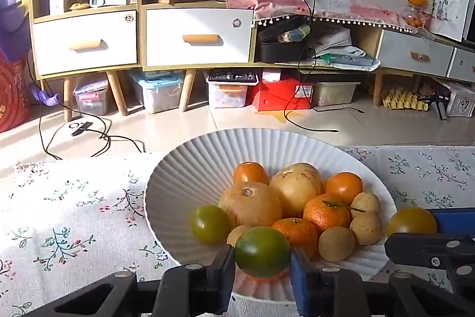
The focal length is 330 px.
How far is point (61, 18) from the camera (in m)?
0.76
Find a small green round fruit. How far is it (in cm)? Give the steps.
Location: (262, 251)
Edge pixels: (260, 277), (264, 226)
Size in the image = √((264 - 260)² + (277 - 226)²) = 51 px
Actual size ≈ 2.3 cm
Depth = focal length × actual size / size in the image = 330 × 2.3 / 51 = 14.9 cm
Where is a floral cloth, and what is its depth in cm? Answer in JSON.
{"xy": [71, 226], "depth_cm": 23.6}
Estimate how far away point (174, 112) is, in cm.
112.1
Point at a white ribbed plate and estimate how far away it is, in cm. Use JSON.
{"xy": [192, 174], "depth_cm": 27.9}
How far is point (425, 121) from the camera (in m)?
1.34
